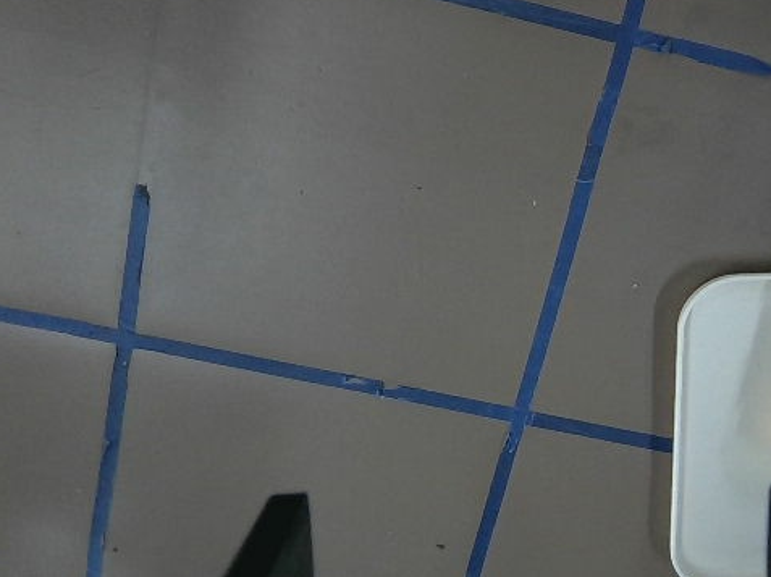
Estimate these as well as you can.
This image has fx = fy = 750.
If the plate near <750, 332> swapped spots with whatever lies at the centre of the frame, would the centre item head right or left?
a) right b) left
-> a
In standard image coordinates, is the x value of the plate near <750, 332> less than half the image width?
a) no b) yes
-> a
